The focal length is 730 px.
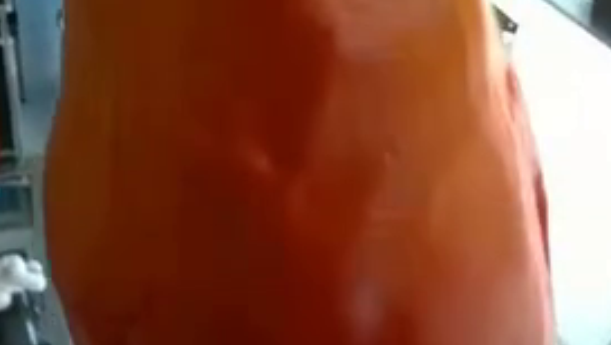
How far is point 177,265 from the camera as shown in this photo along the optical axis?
0.071 metres

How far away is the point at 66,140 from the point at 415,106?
0.121 feet

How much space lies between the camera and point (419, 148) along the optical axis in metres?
0.072

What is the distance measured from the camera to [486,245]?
74 mm

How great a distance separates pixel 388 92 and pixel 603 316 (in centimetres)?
253.4

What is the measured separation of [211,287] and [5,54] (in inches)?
206.03

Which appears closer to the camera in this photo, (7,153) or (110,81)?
(110,81)

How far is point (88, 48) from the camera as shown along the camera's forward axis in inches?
2.92

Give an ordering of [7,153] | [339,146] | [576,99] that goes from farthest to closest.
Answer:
1. [7,153]
2. [576,99]
3. [339,146]

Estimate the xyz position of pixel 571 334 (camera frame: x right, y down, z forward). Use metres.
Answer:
(0.910, 0.560, 2.502)

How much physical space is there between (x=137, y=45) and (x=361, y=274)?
0.031 meters

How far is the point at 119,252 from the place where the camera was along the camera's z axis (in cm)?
7.3

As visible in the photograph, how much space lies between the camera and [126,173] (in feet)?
0.236

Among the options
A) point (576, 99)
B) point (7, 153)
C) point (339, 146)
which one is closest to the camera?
point (339, 146)

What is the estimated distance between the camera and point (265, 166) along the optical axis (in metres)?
0.069

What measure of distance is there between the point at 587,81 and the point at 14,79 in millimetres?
3909

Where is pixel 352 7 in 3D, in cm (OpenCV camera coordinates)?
(0.4, -1.5, 7.1)

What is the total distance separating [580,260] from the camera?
2442mm

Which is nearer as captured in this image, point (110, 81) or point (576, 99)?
point (110, 81)

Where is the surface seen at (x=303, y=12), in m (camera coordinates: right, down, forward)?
(0.000, -0.015, 0.069)

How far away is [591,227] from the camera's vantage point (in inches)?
94.37
